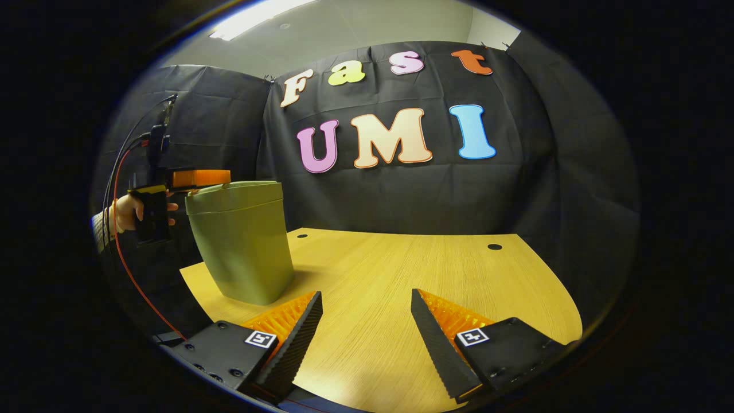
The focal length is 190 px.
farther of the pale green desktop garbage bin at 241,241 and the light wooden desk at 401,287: the light wooden desk
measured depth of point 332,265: 56.7 centimetres
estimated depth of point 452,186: 69.7 centimetres
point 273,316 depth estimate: 9.6 centimetres
